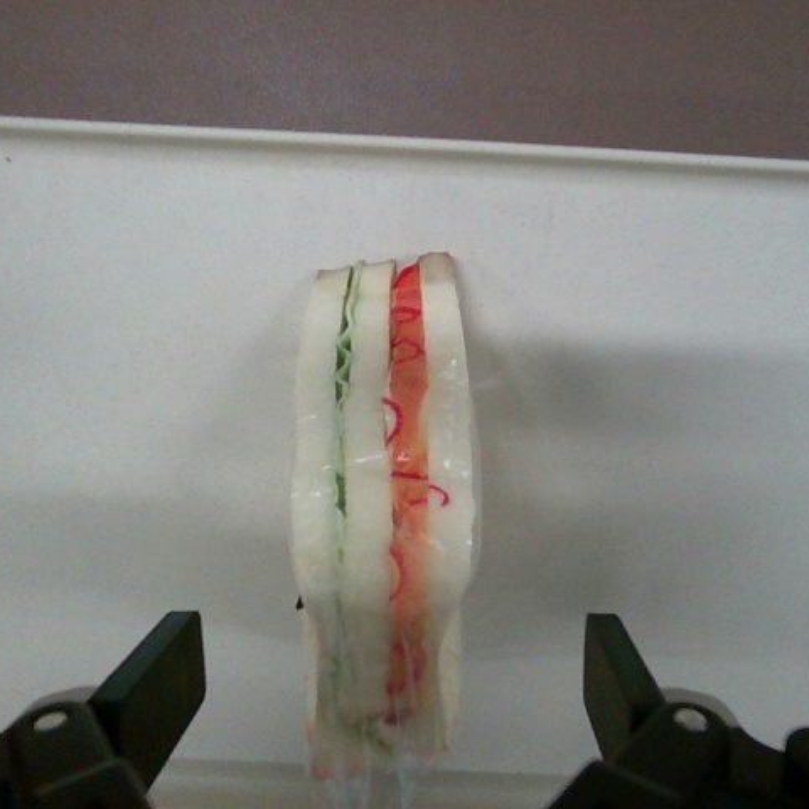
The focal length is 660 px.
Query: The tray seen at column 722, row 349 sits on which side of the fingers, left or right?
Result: right
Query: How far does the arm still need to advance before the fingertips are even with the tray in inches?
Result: 3.0 inches
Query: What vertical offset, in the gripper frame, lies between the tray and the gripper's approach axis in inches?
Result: up: 2.5 inches
